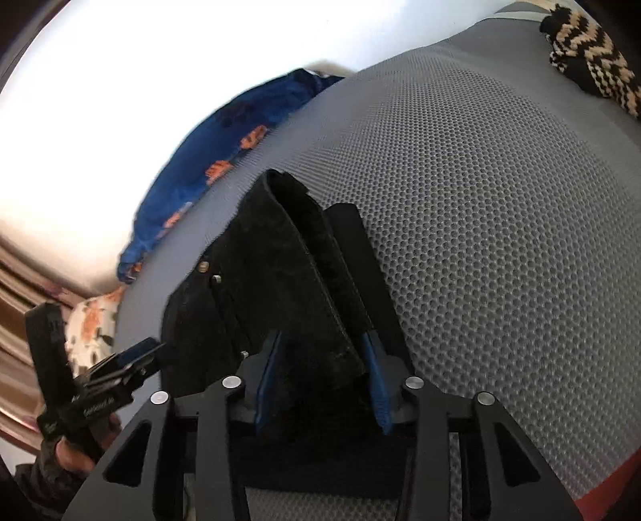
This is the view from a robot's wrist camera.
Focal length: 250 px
Of the spot at pixel (x=343, y=96) and the spot at pixel (x=481, y=255), the one sitting further away is the spot at pixel (x=343, y=96).
Measured in 3D, the distance from the spot at pixel (x=207, y=280) to the spot at pixel (x=512, y=180) is twenty-five centimetres.
Comparing how far the spot at pixel (x=512, y=180) and the spot at pixel (x=198, y=228) are from the camera, the farther is the spot at pixel (x=198, y=228).
The camera depth at the spot at pixel (x=284, y=211) is fifteen centimetres.
The spot at pixel (x=207, y=280) lies at roughly nineteen centimetres from the camera.
The estimated depth of the spot at pixel (x=325, y=143) from the camera is twenty-eight centimetres.
